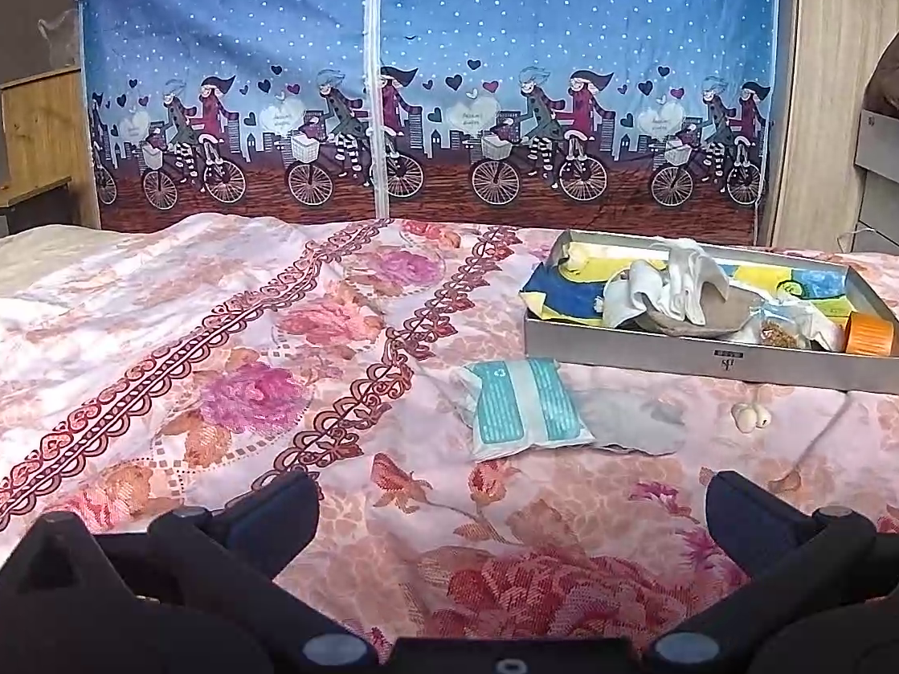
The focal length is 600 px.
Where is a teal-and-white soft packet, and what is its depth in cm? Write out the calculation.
Pixel: (524, 409)
Edges: (472, 412), (572, 398)
Size in the image = sqrt((572 - 472)^2 + (412 - 398)^2) = 101 px
Physical size ≈ 7.2 cm
Depth = focal length * physical size / size in the image = 600 * 7.2 / 101 = 42.8 cm
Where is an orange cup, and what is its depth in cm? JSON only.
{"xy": [872, 333], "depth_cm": 49.1}
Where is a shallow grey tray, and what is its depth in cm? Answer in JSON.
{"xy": [722, 360], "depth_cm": 50.6}
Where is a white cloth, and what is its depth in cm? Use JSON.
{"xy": [673, 281], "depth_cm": 53.4}
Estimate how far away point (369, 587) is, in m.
0.297
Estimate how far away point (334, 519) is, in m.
0.342
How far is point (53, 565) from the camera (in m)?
0.069
